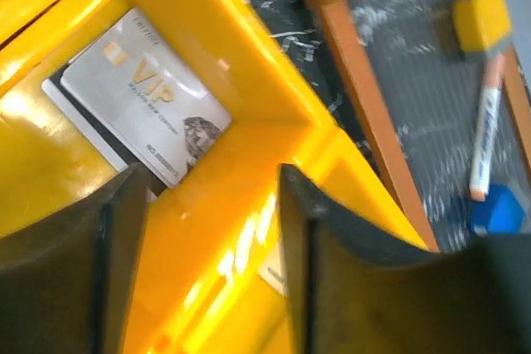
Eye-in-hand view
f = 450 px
How far apart sideways are the gripper tips and the white credit card at (154, 115), and in what direction in m?
left: 0.033
how much further forward from the gripper tips to the white credit card at (154, 115)
I need it in m. Just the number.
0.075
